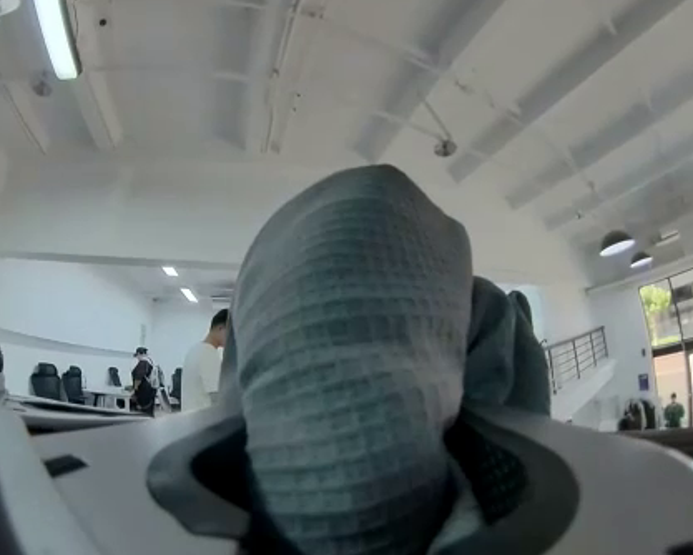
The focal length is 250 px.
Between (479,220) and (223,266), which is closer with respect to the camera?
(223,266)

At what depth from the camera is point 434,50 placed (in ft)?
5.296

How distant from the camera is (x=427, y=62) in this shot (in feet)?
5.617

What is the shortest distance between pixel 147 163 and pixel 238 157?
0.889 metres

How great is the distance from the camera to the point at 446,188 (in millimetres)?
3415

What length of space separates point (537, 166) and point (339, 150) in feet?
10.164

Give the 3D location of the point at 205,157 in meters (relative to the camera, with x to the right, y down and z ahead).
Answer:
(-1.382, -1.154, 2.119)

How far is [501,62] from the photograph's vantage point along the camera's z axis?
1.707 m

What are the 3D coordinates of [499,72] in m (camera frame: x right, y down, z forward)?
(1.523, -2.083, 1.819)

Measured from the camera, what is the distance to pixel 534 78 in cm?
182.8

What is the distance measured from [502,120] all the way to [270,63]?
266.0 centimetres

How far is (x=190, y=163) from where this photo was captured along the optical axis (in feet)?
6.723

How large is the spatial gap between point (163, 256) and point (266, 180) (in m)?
1.165

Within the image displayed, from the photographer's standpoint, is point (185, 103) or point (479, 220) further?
point (479, 220)

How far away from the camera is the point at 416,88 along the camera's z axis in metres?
1.925

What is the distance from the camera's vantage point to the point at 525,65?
1.695m

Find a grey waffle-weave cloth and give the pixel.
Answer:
(351, 358)

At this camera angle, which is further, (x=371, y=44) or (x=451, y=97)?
(x=451, y=97)
